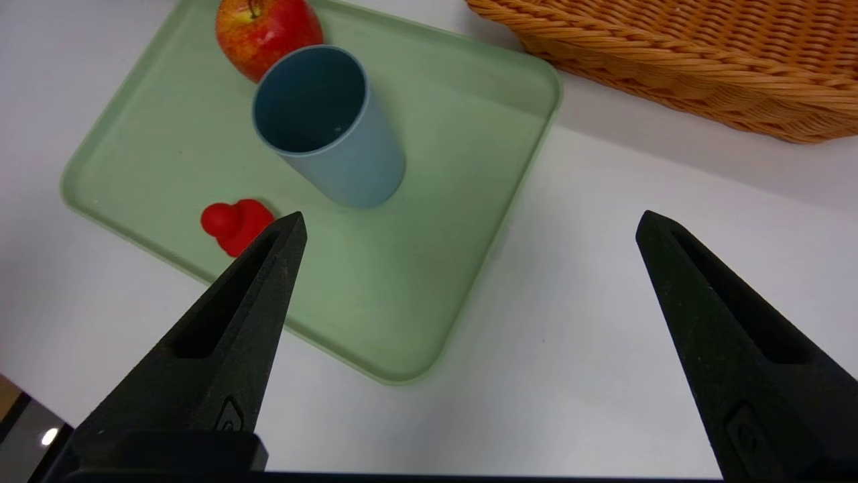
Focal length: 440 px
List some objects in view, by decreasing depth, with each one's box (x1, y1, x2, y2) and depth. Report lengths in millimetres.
- red apple: [216, 0, 324, 83]; 320 mm
- green tray: [62, 0, 562, 384]; 318 mm
- small red toy: [200, 199, 275, 258]; 317 mm
- blue cup: [253, 45, 405, 208]; 296 mm
- brown wicker basket: [467, 0, 858, 143]; 224 mm

